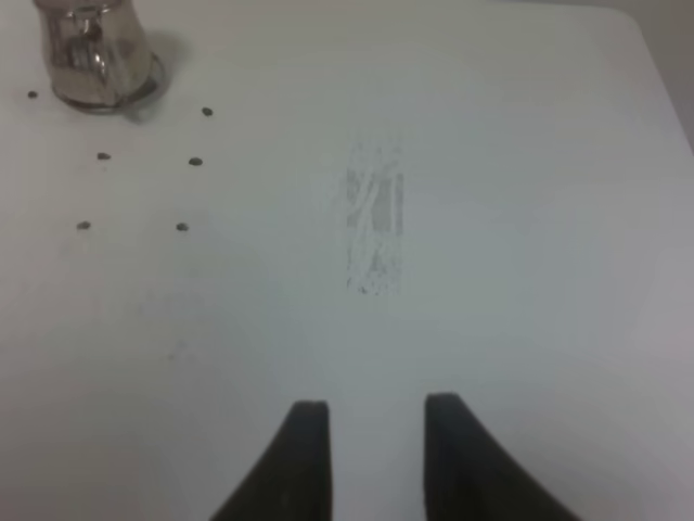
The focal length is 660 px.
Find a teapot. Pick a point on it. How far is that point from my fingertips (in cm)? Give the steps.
Where the fingertips would meet: at (363, 426), depth ≈ 12.0 cm
Teapot: at (92, 55), depth ≈ 49.9 cm
Ahead = object depth - fingertip depth = 49.9 - 12.0 = 37.9 cm
Right of the fingertips ≈ -19.5 cm
Down from the fingertips ≈ -18.4 cm
Straight-line distance = sqrt(ahead^2 + right^2 + down^2) = sqrt(37.9^2 + (-19.5)^2 + (-18.4)^2) = 46.4 cm
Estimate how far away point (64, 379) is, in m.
0.40
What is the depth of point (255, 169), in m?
0.52
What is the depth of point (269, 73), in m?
0.60
